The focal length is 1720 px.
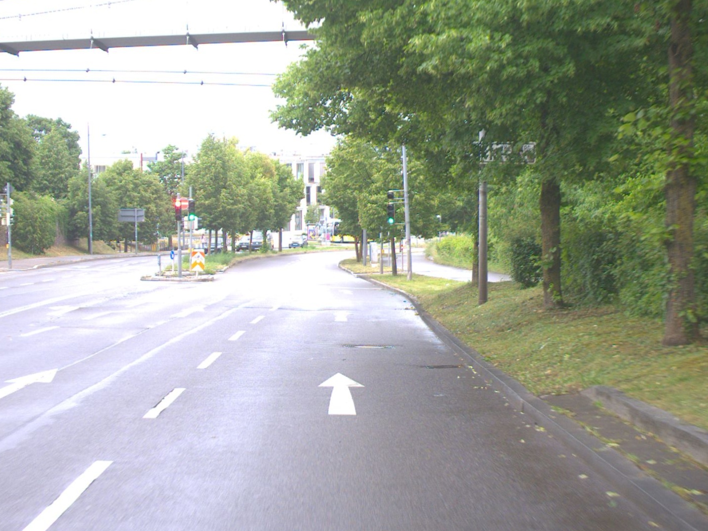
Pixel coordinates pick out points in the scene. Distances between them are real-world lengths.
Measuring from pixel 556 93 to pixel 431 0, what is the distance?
2648 mm

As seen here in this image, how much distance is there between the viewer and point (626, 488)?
1071 centimetres

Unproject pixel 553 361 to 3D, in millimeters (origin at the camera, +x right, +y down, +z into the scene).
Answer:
(2229, 1071, 19207)

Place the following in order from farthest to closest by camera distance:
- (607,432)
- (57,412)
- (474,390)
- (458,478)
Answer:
(474,390) → (57,412) → (607,432) → (458,478)

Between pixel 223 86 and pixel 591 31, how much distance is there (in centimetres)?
2810

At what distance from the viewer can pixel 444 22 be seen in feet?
74.8

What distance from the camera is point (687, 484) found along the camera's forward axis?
10155 millimetres

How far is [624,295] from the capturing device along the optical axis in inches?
992

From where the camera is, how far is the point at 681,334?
18.4 meters

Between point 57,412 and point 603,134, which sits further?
point 603,134

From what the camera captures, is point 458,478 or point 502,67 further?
point 502,67

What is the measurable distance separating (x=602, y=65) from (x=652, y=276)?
314cm

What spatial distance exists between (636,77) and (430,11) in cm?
297

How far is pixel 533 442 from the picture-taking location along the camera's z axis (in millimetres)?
13414

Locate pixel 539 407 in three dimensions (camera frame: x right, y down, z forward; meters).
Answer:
(1.67, 1.27, 15.48)

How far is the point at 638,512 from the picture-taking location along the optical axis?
9.87 meters

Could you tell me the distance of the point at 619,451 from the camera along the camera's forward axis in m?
11.7

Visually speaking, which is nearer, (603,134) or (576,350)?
(576,350)

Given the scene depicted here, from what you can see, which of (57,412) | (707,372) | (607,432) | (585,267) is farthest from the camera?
(585,267)

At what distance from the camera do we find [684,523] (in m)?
8.99

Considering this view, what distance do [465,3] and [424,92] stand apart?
15.2 ft

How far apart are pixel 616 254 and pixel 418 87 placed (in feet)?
13.6

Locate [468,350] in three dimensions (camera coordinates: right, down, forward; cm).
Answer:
(164, 122, 2480)
